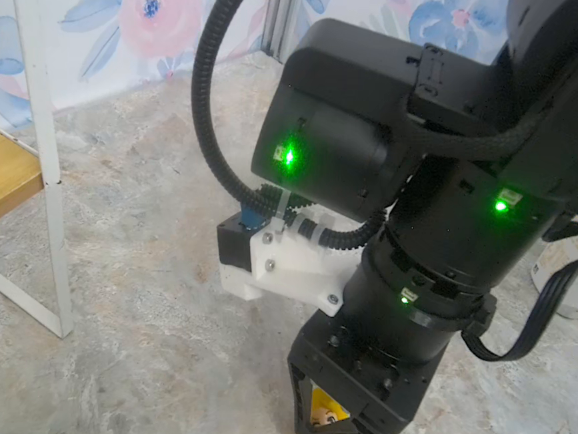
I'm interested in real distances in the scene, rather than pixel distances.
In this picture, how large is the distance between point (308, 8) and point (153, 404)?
65.8 centimetres

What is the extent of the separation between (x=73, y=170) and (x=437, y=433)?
422 mm

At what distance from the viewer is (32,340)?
0.32 m

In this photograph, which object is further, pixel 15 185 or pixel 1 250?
pixel 1 250

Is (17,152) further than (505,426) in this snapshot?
No

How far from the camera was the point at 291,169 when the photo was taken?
0.20m

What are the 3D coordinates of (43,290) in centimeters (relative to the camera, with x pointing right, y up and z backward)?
(-21.4, -5.9, -35.6)

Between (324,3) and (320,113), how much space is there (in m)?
0.63

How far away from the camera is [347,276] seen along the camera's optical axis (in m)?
0.26

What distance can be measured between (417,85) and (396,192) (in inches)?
1.66

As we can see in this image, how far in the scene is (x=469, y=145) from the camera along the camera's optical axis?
0.17 m

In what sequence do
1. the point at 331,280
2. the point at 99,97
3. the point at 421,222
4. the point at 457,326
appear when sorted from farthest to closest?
the point at 99,97 > the point at 331,280 > the point at 457,326 > the point at 421,222

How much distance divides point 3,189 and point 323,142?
0.17m

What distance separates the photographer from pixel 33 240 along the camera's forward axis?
387mm

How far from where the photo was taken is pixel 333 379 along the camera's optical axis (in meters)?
0.24

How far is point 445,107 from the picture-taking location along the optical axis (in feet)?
0.56

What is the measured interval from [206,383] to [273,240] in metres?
0.16

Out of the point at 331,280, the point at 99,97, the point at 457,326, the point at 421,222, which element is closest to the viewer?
the point at 421,222

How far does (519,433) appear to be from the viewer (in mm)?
393

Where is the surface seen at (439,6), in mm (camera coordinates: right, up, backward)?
(190, 258, -655)

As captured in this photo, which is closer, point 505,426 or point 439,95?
point 439,95

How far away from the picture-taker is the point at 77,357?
32.4 cm

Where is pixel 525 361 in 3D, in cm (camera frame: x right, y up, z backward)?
(21.0, -12.5, -44.8)
